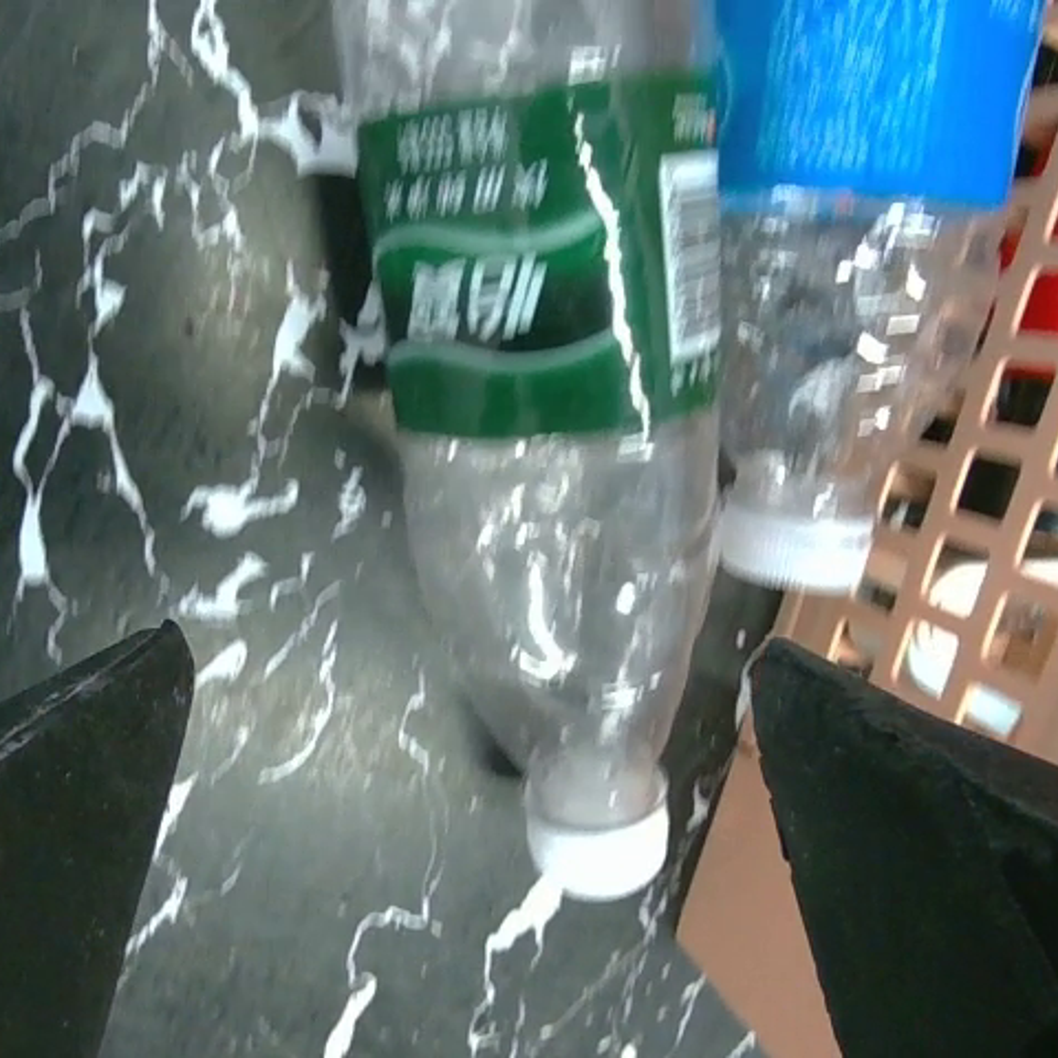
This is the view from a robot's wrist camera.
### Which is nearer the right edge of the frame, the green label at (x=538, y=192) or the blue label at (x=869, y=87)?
the blue label

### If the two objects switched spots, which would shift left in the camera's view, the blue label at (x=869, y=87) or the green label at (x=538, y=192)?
the blue label

